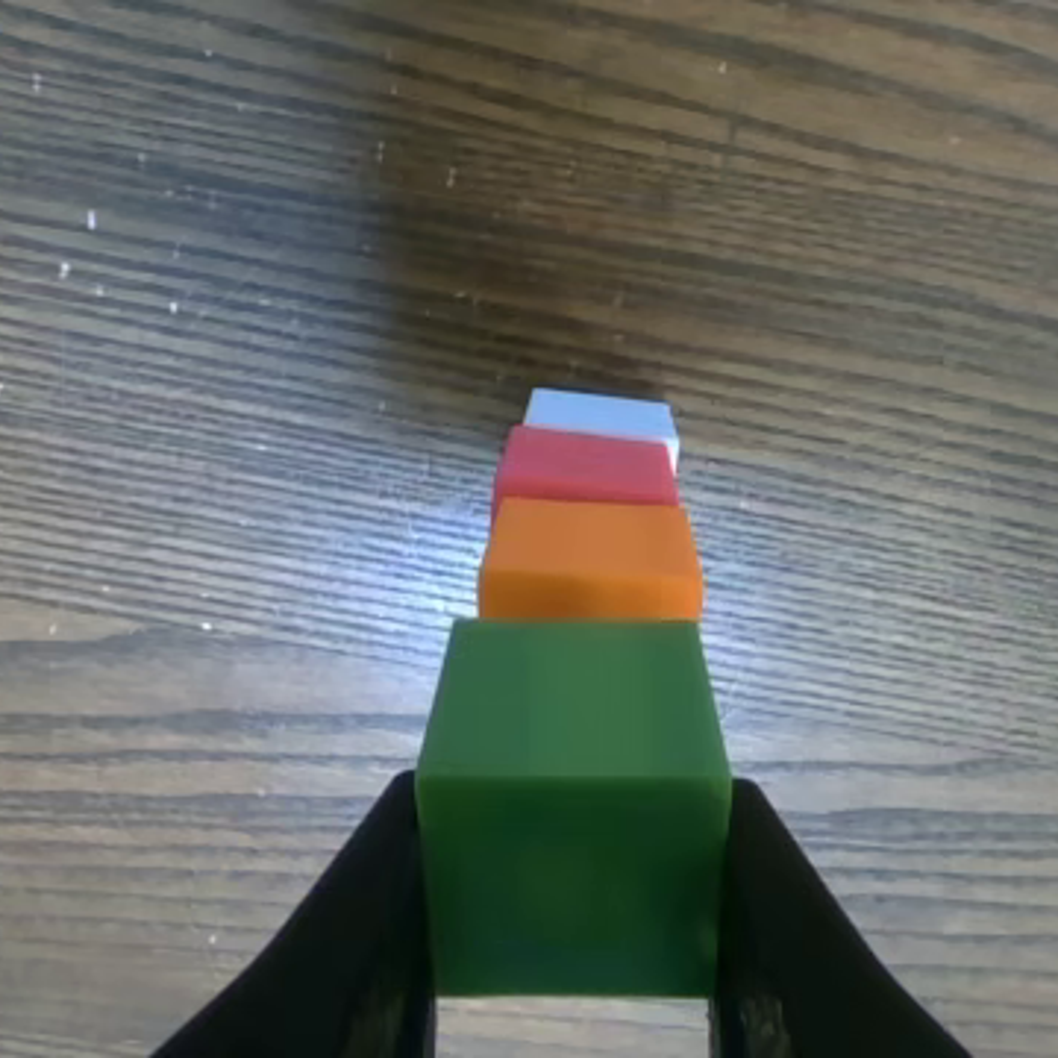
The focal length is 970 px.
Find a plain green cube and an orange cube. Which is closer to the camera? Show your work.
Plain green cube: at (571, 765), depth ≈ 8.5 cm
Orange cube: at (589, 559), depth ≈ 11.8 cm
Comparison: 8.5 < 11.8
Answer: plain green cube
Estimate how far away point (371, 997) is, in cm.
7.3
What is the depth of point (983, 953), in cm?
22.4
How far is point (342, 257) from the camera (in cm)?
17.4
